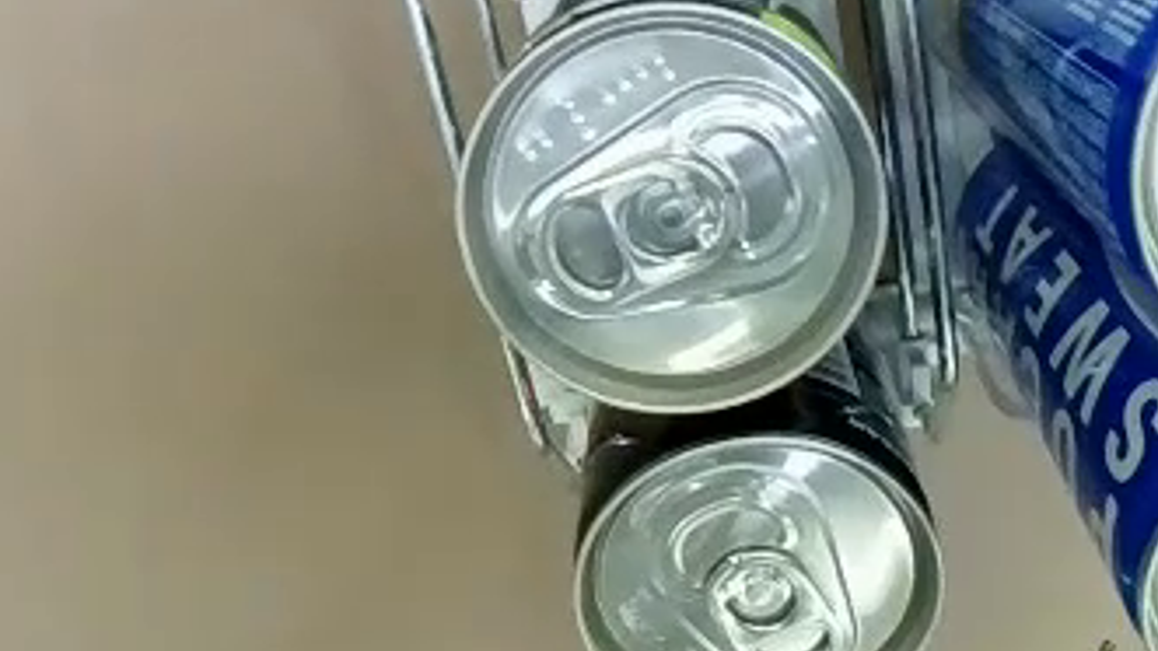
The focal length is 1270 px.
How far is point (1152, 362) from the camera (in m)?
0.166
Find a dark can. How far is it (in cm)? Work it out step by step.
Position in the image: (760, 561)
Edges: (577, 603), (929, 508)
Size in pixels = √((929 - 577)² + (603 - 508)²) = 365 px
Actual size ≈ 5.1 cm
Distance from the camera = focal length × actual size / size in pixels = 1270 × 5.1 / 365 = 17.7 cm
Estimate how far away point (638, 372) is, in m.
0.161
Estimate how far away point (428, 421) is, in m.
0.307
